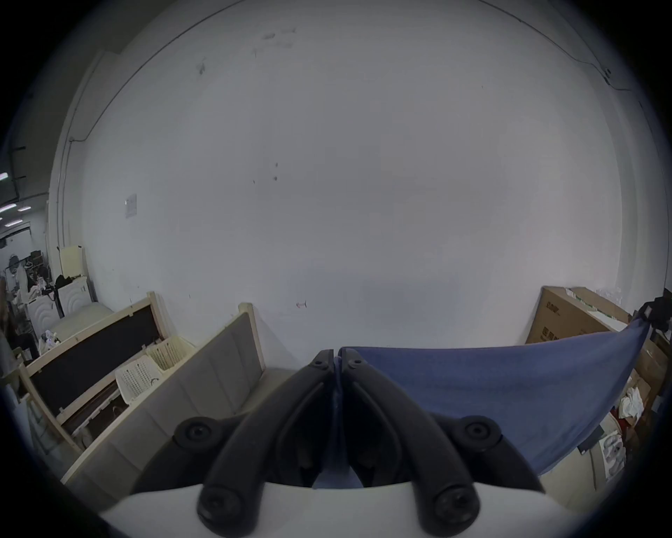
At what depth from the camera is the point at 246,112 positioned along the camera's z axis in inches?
26.64

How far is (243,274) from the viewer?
34.78 inches

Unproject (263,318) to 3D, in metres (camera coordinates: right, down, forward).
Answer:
(-0.361, 0.243, 0.928)

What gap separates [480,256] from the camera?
69.7 centimetres

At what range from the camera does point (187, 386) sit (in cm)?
44.1

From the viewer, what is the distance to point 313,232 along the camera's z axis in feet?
2.573

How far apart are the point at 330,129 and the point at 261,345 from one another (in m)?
1.079

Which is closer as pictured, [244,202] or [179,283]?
[244,202]

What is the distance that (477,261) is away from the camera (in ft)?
2.308

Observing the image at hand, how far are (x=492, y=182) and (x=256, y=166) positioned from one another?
1004 millimetres

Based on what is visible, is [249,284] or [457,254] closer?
[457,254]

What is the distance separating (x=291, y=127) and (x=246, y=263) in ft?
2.090

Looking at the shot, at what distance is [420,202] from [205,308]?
121.0cm

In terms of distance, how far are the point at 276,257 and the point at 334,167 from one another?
44.6cm

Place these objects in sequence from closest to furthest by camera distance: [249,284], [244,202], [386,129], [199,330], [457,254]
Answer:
[386,129]
[457,254]
[244,202]
[249,284]
[199,330]

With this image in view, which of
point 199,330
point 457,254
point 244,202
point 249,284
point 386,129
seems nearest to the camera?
point 386,129

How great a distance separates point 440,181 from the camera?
0.652 meters

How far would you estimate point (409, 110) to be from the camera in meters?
0.588

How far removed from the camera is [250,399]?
752 millimetres

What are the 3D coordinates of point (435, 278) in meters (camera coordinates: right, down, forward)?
(0.408, 0.034, 0.754)

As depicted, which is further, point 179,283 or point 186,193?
point 179,283

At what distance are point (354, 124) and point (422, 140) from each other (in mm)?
273

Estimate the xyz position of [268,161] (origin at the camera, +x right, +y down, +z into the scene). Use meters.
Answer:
(-0.287, -0.457, 0.733)
